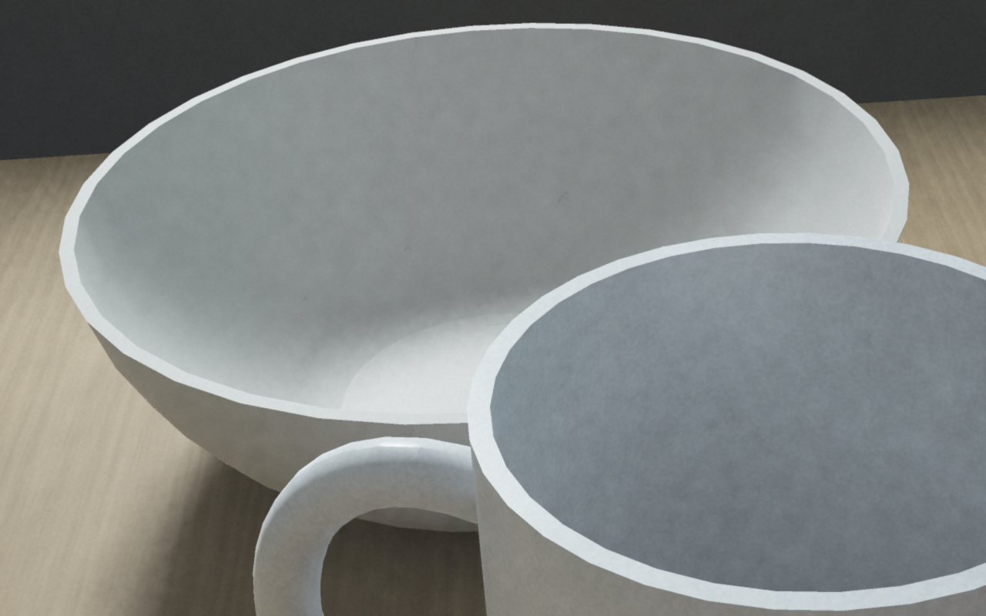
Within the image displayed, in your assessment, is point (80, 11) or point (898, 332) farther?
point (80, 11)

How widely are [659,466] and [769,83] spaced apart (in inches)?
6.27

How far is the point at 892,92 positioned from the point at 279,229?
299 millimetres

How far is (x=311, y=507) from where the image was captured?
0.805 feet

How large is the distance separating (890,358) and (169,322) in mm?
180

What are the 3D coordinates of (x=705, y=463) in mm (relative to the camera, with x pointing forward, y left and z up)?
(278, -34, -25)

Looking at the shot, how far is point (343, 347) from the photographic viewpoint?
1.363 ft

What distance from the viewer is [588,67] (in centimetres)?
43.8

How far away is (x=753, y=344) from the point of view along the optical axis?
26.8 cm

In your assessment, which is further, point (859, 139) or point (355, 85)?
point (355, 85)

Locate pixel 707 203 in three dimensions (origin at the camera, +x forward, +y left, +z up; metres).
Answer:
(0.422, -0.051, 0.025)

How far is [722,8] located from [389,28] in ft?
0.390

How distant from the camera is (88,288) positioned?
0.351 metres

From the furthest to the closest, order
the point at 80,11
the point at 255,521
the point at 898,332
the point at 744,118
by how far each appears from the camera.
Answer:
the point at 80,11, the point at 744,118, the point at 255,521, the point at 898,332

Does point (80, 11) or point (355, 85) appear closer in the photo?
point (355, 85)

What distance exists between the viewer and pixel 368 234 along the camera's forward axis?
43.6 centimetres

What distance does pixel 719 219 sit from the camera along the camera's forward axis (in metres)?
0.418

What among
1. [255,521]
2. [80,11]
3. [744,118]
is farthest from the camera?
[80,11]

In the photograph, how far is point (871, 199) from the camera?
1.211 feet

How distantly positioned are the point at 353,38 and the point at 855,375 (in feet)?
1.292

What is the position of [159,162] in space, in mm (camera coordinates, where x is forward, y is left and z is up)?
(403, 77, 33)

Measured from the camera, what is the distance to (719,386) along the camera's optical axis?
27.1 centimetres

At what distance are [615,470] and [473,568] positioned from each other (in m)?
0.087
